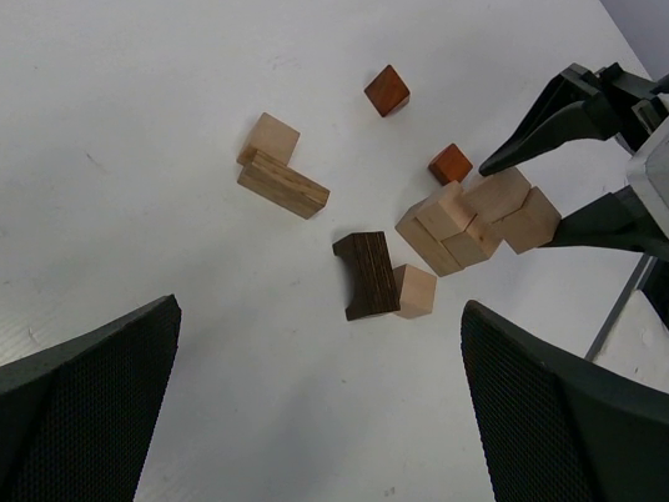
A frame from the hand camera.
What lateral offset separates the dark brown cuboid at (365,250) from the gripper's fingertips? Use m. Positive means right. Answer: 0.025
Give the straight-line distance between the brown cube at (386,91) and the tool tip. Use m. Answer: 0.311
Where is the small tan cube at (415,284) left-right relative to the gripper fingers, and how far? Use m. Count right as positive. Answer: 0.063
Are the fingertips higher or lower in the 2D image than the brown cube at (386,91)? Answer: lower
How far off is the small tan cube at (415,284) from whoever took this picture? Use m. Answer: 0.364
